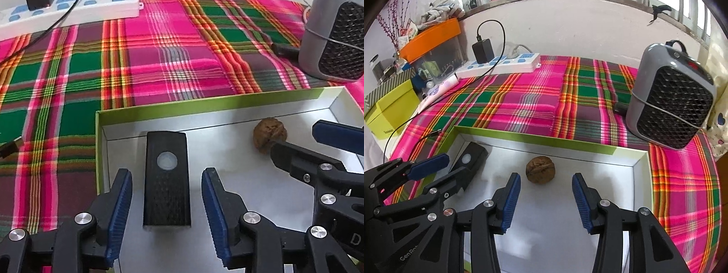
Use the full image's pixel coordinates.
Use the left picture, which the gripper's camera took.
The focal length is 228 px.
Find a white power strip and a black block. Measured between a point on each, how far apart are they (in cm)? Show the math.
White power strip: pixel (102, 8), depth ≈ 28.4 cm
Black block: pixel (167, 179), depth ≈ 13.3 cm
Offset across the image ≈ 20.9 cm
Depth offset = 28.4 − 13.3 = 15.1 cm
Distance = √(offset across the image² + depth offset²) = √(20.9² + 15.1²) = 25.8 cm
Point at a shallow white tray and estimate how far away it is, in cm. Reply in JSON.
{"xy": [307, 107], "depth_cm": 19.8}
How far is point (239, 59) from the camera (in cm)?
25.0
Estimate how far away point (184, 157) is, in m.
0.14
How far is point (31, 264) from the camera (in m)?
0.06
